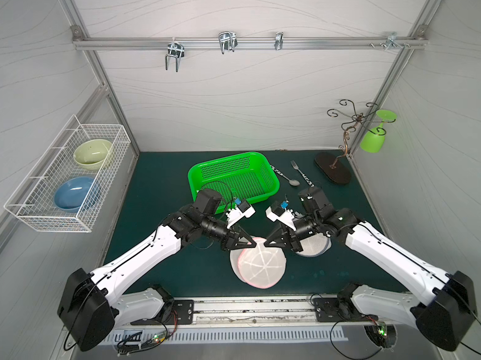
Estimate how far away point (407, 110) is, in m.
0.880
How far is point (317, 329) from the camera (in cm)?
72.2
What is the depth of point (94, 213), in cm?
62.1
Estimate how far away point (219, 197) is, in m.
0.620
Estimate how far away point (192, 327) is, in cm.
72.9
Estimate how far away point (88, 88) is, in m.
0.867
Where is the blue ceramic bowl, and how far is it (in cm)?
(70, 195), 66.3 cm
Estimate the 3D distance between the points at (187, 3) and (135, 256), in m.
0.790
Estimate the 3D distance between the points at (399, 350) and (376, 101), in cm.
93.8
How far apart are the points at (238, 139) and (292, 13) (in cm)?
59.1
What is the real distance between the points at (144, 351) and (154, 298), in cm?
21.5
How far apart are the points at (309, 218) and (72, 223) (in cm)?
62.8
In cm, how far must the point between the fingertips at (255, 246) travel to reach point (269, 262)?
6.6
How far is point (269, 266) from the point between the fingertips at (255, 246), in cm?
7.7
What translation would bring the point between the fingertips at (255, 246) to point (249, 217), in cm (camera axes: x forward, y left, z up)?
-2.9, 2.1, 9.3
